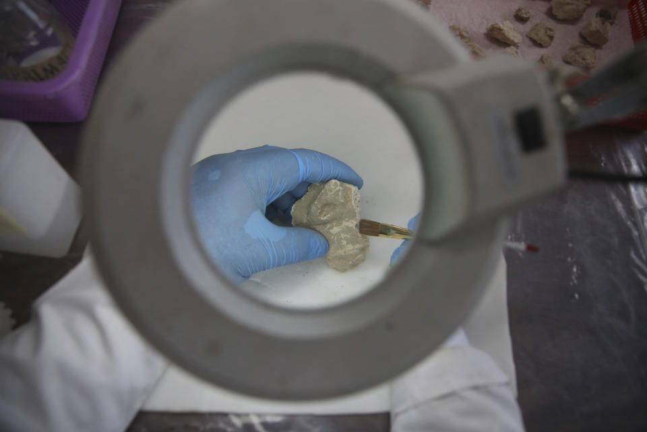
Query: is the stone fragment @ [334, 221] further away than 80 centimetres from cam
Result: No.
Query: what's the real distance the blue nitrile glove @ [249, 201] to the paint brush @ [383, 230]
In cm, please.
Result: Roughly 10.9 centimetres.
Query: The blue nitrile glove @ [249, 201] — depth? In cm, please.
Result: Roughly 39.4 centimetres.
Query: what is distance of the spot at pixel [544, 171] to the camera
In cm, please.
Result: Roughly 20.5 centimetres.
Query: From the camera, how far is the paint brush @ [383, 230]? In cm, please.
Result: Roughly 41.6 centimetres.
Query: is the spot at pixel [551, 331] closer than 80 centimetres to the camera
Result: Yes.
